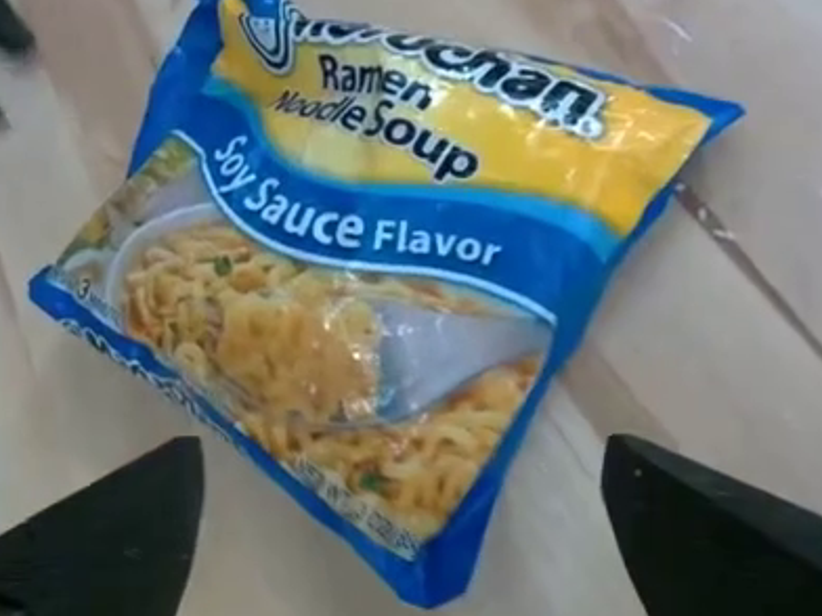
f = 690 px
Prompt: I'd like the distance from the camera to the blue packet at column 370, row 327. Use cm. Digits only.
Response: 13.8

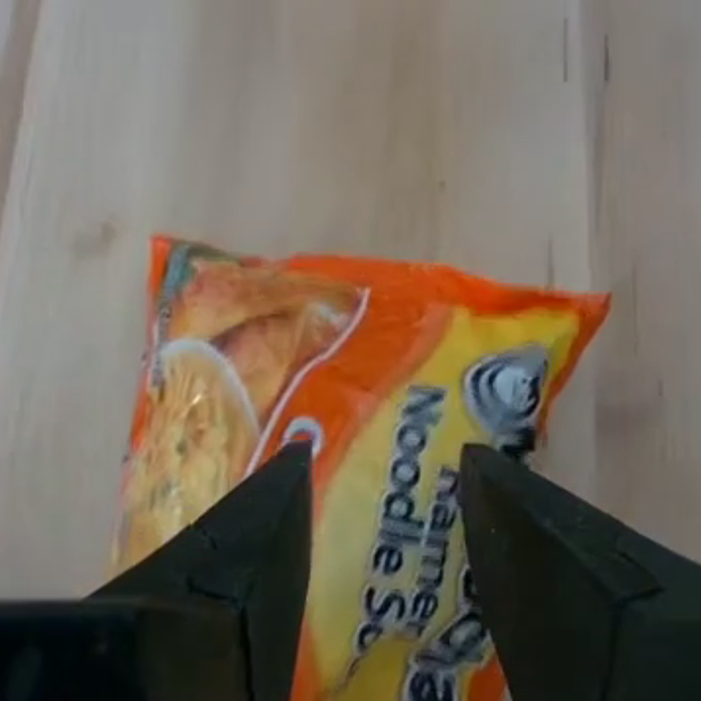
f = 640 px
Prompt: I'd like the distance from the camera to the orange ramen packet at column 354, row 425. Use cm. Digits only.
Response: 13.5

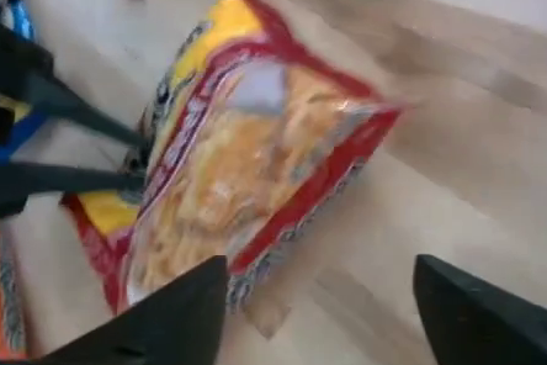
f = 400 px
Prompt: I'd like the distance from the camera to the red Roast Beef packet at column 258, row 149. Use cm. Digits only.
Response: 12.9

